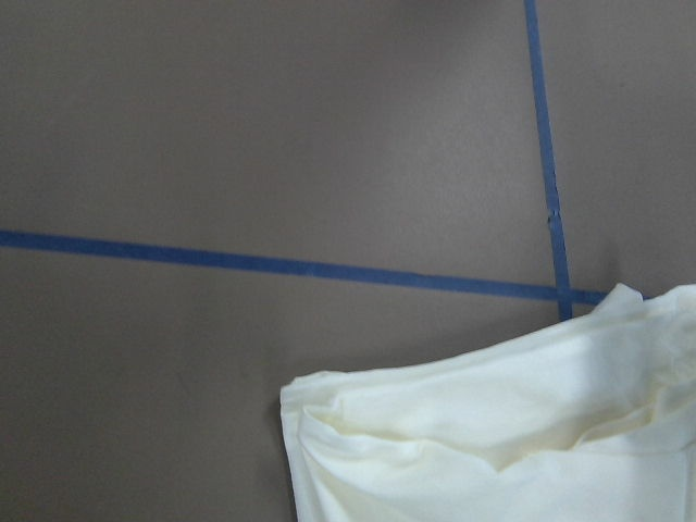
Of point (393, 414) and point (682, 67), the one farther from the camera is point (682, 67).
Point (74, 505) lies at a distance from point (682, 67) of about 0.53 m.
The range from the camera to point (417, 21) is 0.39 m.
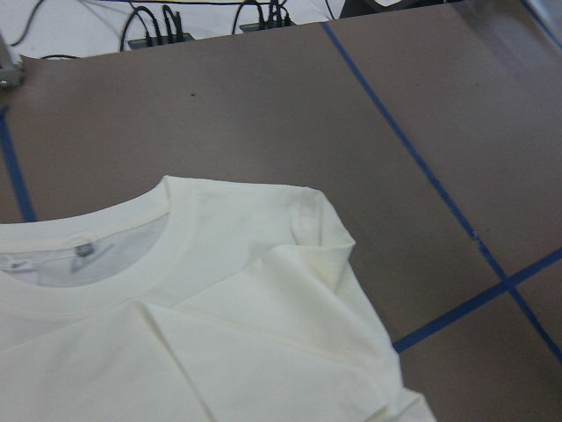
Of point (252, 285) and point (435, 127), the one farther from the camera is point (435, 127).
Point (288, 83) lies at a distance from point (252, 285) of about 0.26 m.
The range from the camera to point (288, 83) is 0.50 m.
